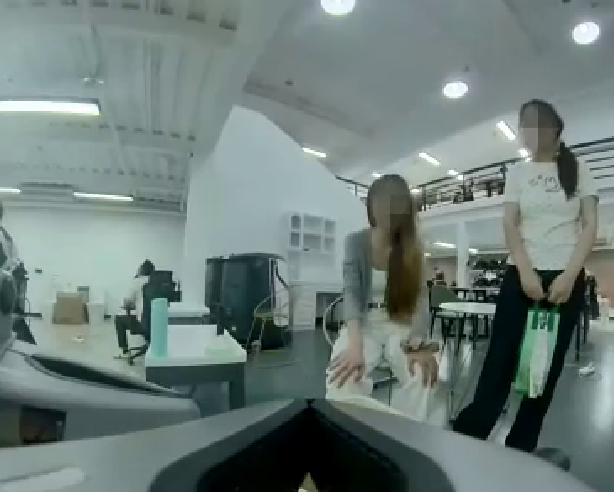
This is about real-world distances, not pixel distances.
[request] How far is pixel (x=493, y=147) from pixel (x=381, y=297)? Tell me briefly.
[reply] Roughly 6.10m.
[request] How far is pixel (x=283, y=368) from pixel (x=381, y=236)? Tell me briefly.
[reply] Roughly 1.59m.
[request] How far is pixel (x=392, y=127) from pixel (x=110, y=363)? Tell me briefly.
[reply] Roughly 7.41m.
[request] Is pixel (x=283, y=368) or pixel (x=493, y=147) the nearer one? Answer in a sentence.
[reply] It looks like pixel (x=283, y=368) is nearer.
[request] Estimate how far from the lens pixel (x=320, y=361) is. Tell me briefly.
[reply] About 2.28m from the camera.
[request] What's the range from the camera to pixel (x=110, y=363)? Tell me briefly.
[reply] About 2.20m from the camera.
